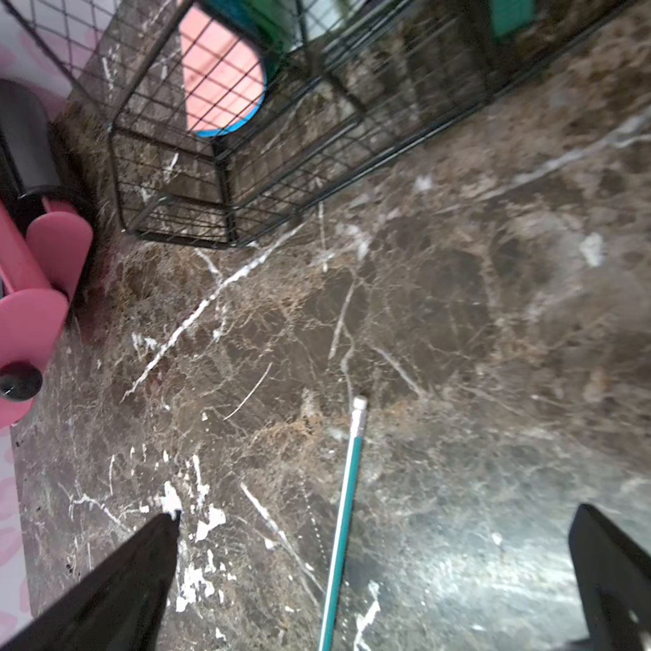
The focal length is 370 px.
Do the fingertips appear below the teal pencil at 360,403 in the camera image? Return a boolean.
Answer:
true
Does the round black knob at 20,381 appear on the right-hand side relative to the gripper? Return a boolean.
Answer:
false
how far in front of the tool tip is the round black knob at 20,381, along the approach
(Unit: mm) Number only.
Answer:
187
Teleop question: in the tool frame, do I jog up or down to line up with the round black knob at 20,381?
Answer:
down
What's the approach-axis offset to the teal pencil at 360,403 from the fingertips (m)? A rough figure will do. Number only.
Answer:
0.10
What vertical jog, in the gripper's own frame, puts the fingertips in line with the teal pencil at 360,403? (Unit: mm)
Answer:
33 down
